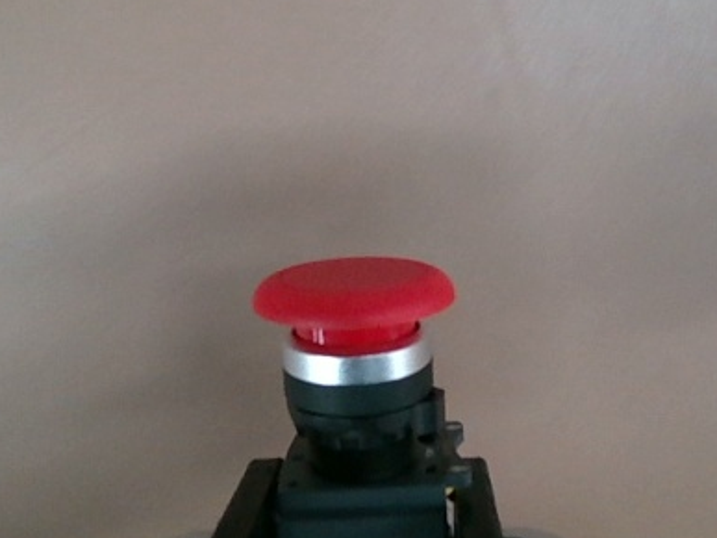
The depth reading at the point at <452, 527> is 137 mm.
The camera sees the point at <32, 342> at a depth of 323 mm.
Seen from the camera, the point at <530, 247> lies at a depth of 296 mm.
